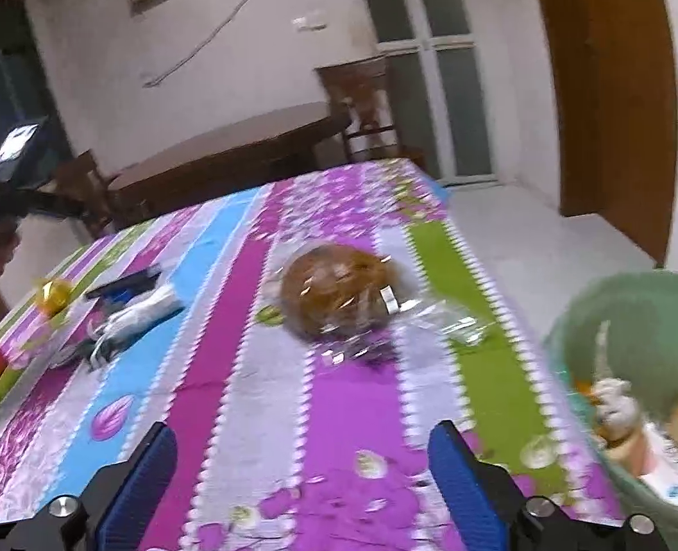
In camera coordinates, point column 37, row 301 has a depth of 474 mm.
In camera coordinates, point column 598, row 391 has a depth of 272 mm.
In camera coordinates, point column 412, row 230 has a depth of 424 mm.
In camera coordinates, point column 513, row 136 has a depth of 2348 mm.
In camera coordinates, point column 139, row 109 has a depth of 2226 mm.
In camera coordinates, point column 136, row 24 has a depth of 1939 mm.
